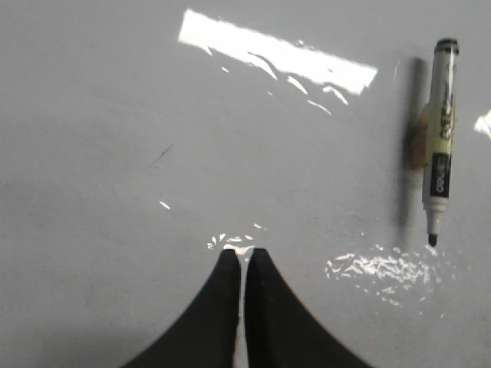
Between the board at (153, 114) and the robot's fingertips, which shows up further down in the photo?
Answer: The robot's fingertips.
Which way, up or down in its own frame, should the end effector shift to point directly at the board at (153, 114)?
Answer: Up.
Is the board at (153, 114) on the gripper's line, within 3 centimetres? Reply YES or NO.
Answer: NO.
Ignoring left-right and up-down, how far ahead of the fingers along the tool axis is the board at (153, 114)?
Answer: 11 centimetres.
